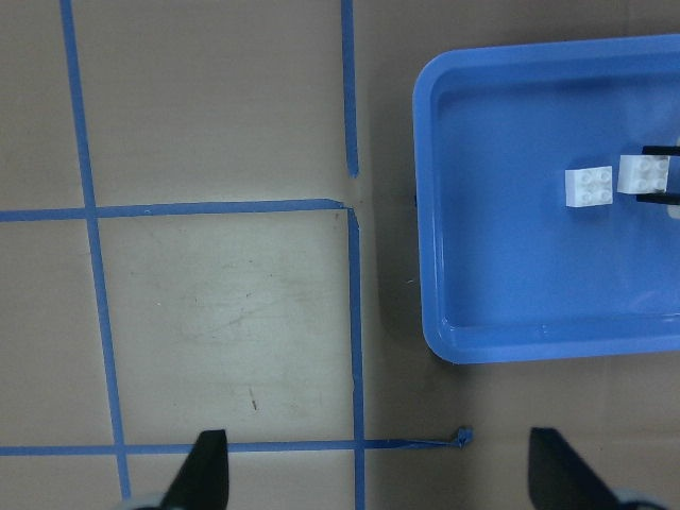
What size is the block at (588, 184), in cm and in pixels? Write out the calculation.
True span ≈ 3.2 cm
Endpoints: (587, 168), (590, 205)
Span in the image = sqrt((590 - 587)^2 + (205 - 168)^2) = 37 px
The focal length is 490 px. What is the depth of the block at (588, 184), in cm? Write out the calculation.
Depth = focal length * true span / span in the image = 490 * 3.2 / 37 = 42.4 cm
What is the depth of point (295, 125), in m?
0.437
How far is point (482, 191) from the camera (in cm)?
44.3
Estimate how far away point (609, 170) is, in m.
0.418
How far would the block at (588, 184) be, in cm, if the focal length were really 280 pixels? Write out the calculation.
Depth = focal length * true span / span in the image = 280 * 3.2 / 37 = 24.2 cm
